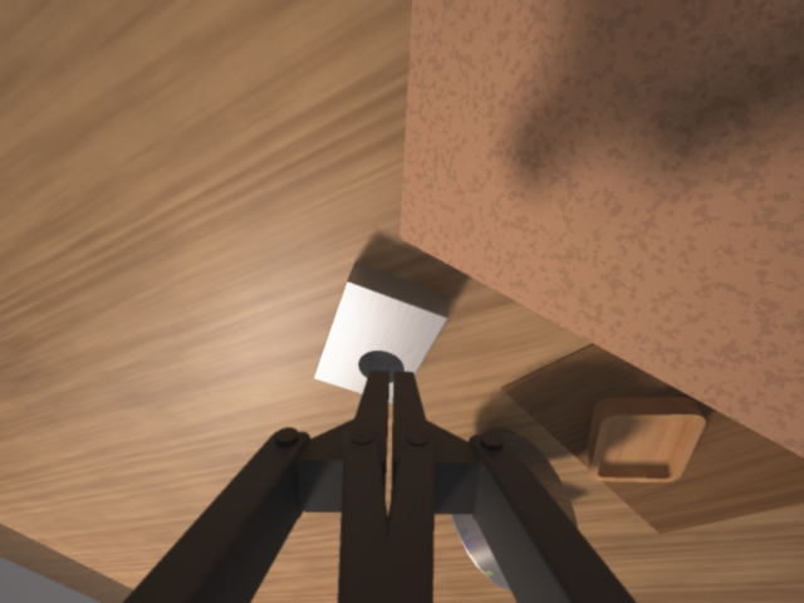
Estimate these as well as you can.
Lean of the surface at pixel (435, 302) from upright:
0°
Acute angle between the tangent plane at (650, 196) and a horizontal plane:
41°
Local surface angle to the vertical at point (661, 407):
0°
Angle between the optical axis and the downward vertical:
37°
